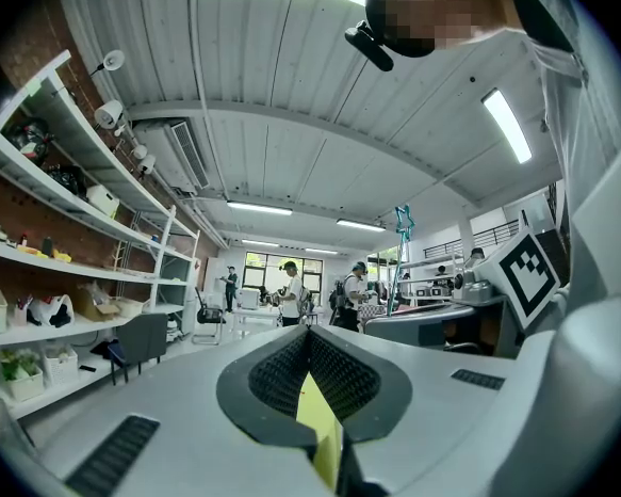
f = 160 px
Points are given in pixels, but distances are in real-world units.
The spot at (247,275) and the spot at (353,199) are 3.8 m apart.
Of the spot at (247,275) and the spot at (353,199), the camera is farther from the spot at (247,275).
The spot at (380,144) and the spot at (294,137) are 1.1 m apart.
The spot at (291,147) lies at a distance from the spot at (246,194) of about 1.6 m.
The distance from the camera to the spot at (289,301) is 2.3 m.
